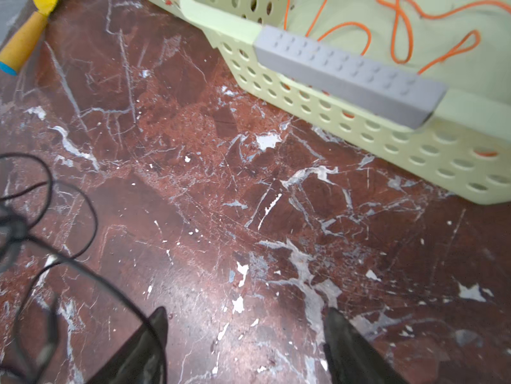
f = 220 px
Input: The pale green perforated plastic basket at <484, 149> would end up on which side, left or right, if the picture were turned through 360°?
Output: Right.
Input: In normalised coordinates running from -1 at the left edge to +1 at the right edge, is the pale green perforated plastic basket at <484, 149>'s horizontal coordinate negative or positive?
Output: Positive.
